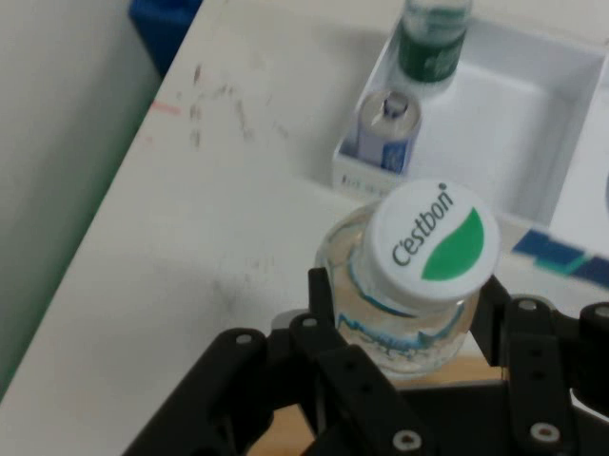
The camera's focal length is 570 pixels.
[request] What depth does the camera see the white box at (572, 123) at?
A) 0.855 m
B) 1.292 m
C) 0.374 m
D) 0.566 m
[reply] D
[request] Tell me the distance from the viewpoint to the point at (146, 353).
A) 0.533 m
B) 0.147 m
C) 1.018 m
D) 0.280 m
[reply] A
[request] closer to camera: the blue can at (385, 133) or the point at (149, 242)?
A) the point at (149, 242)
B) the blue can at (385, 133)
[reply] B
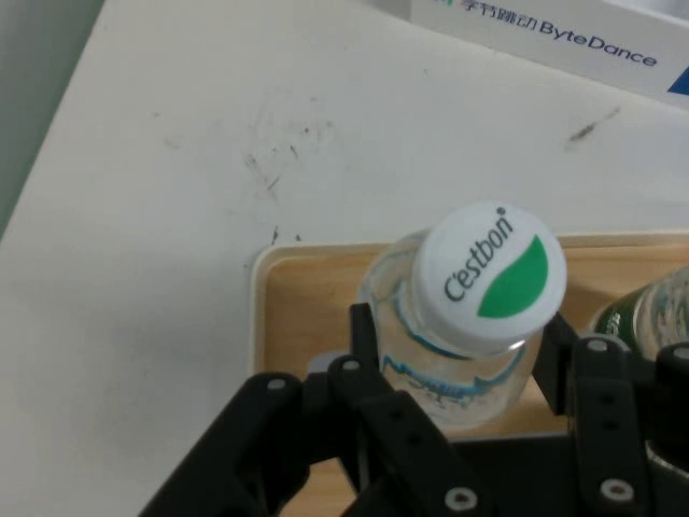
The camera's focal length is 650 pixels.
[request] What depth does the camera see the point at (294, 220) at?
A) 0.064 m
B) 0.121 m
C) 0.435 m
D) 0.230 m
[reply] C
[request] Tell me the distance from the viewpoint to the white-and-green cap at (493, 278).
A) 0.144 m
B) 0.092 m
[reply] A
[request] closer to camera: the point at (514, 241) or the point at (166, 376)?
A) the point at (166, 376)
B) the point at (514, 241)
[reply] B
